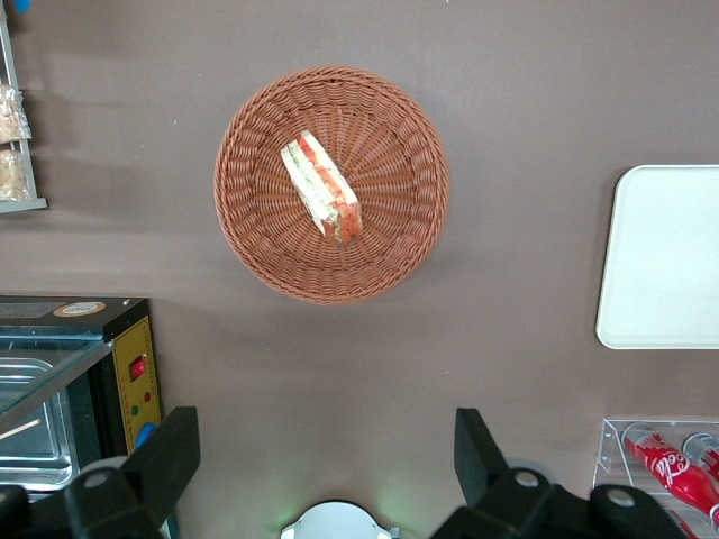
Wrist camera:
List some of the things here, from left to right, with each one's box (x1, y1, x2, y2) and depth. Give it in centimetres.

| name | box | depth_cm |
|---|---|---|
| packaged bread | [0, 150, 29, 201] | 56.3 |
| metal baking tray | [0, 350, 78, 492] | 59.3 |
| black toaster oven | [0, 295, 161, 497] | 52.7 |
| round wicker basket | [215, 66, 449, 304] | 57.1 |
| wrapped sandwich | [281, 130, 363, 245] | 48.3 |
| clear plastic bin | [594, 419, 719, 539] | 69.6 |
| white tray | [597, 165, 719, 349] | 62.1 |
| red soda bottle | [622, 423, 719, 530] | 56.7 |

